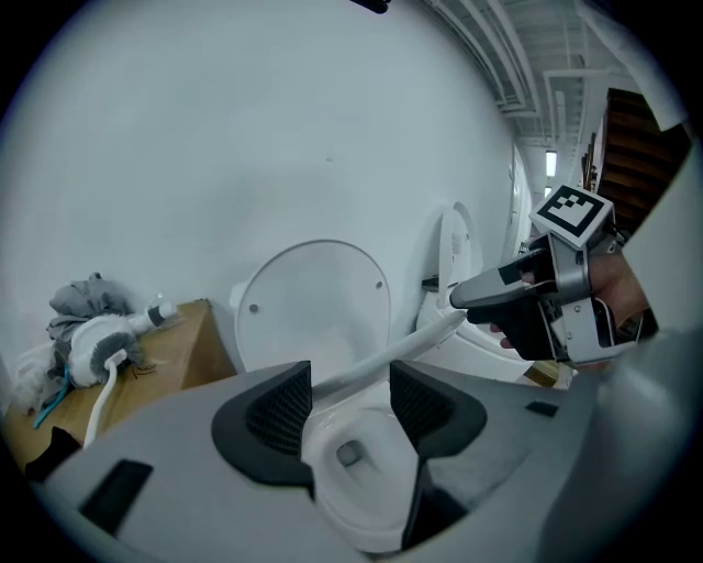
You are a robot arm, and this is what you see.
Quick one: depth of the point at (487, 199) in cm? Somewhere near 116.4 centimeters.
Is the point at (414, 373) farther from the camera than the point at (280, 331), or is it the other way around? The point at (280, 331).
How much farther from the camera is the point at (409, 296) than the point at (330, 136) in cm? Close to 45.7 centimeters.
I need the actual distance from the point at (414, 373) to the point at (453, 293), not the on-screen one. Use cm. Approximately 13.4 centimeters.
the depth at the point at (275, 211) in cm? Approximately 42.4 centimeters.
Quick one: depth of the point at (453, 293) in cm? The camera is 17.0 centimeters from the point at (453, 293).
Taking depth into account, what's the distance between the point at (330, 136) and the point at (275, 211) in cm? Around 29.7 centimeters, point to point.
Measure the straight-line distance from the point at (487, 199) to the point at (409, 296). Use cm. Roughly 126.2 centimeters in a straight line.
